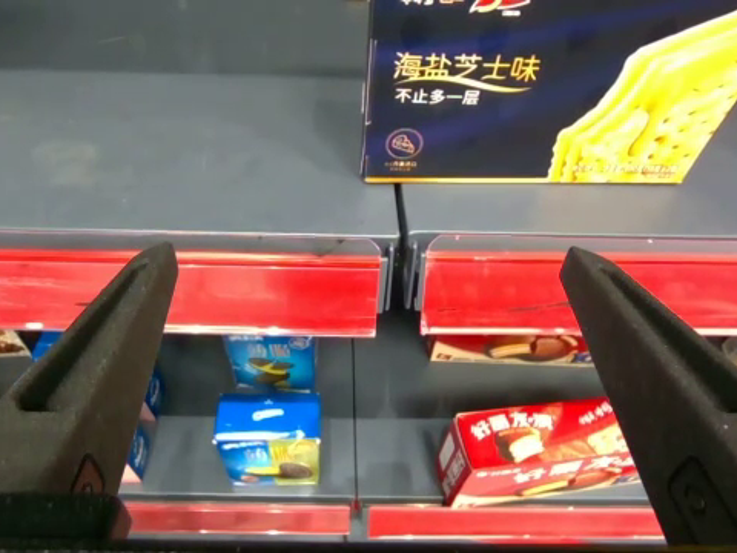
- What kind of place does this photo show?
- It shows grey store-style shelves with red strips along their front edges and a few packaged snacks on them.
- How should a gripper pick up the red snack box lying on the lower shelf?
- Grip it gently across its narrow sides so the cardboard and the snacks inside aren't crushed.
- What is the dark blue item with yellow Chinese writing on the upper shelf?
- It is a box of crackers, with a picture of yellow crackers on its front.
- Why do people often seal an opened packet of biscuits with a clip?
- A clip helps keep out moist air, so the biscuits stay crisp for longer.
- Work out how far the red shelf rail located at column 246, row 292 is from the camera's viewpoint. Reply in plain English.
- Maybe 0.223 m.
